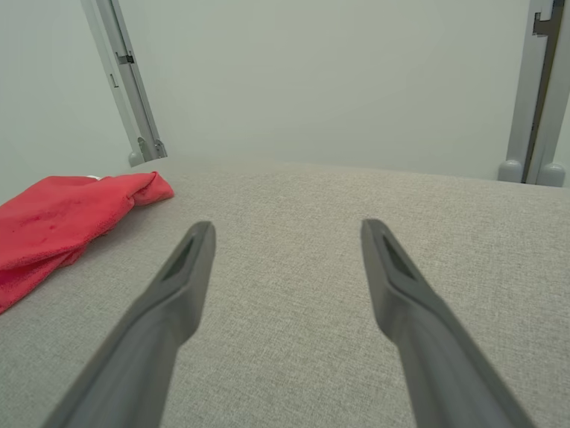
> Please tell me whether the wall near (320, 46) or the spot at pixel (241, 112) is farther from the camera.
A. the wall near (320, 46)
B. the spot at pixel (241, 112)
B
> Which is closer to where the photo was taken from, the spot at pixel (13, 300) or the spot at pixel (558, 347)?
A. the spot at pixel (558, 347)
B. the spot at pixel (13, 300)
A
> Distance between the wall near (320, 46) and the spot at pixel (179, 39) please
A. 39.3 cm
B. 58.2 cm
A
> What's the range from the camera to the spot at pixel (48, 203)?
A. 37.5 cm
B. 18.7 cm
A
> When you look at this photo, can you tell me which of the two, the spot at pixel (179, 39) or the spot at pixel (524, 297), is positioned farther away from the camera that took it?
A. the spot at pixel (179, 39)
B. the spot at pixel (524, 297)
A
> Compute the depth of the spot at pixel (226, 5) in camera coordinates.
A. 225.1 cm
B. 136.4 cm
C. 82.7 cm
C
